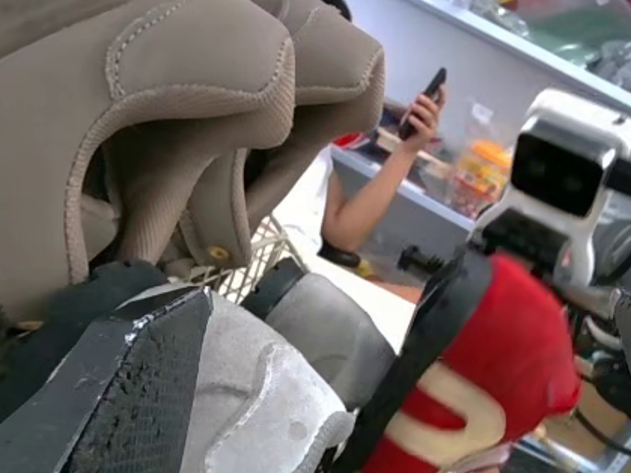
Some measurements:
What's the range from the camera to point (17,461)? Depth: 5.8cm.
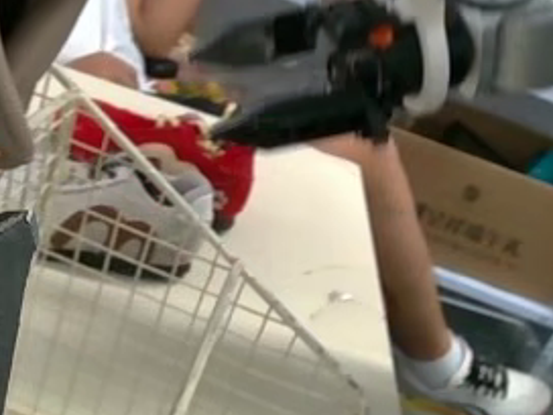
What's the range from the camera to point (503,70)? Depth: 42.8cm.
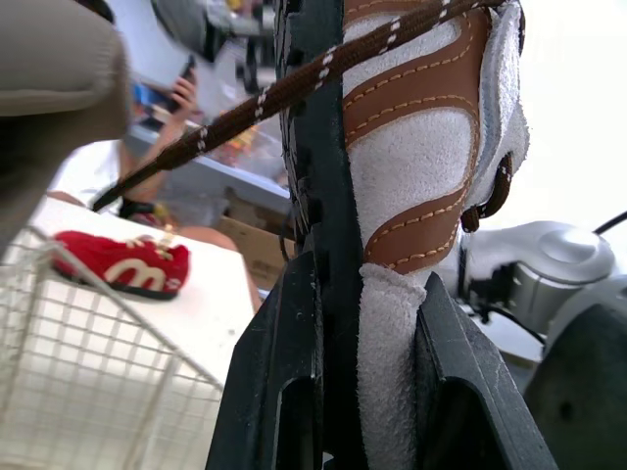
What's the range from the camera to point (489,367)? Depth: 6.0cm.
